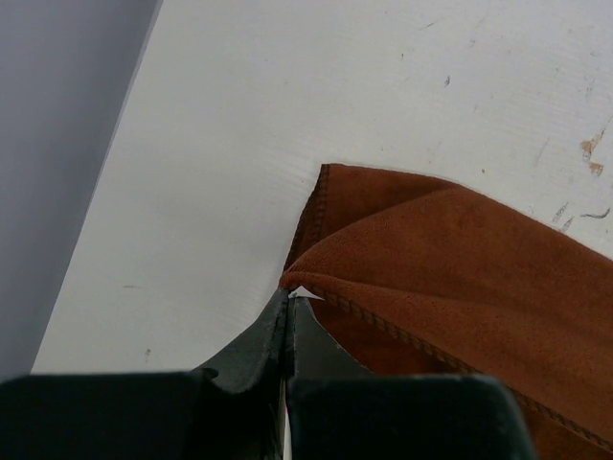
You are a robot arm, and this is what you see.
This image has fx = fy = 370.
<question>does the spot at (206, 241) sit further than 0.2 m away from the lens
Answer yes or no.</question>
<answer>Yes.</answer>
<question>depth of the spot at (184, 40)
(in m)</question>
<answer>About 0.259 m.</answer>
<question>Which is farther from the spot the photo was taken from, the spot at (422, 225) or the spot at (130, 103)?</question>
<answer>The spot at (130, 103).</answer>
